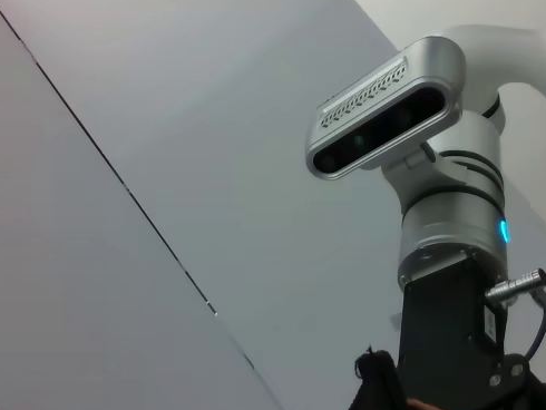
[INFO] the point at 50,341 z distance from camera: 606 mm
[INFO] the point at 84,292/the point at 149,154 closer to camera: the point at 84,292
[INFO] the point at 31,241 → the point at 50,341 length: 117 mm
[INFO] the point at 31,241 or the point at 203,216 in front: the point at 31,241
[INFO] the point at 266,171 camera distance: 861 mm
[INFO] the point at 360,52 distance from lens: 846 mm
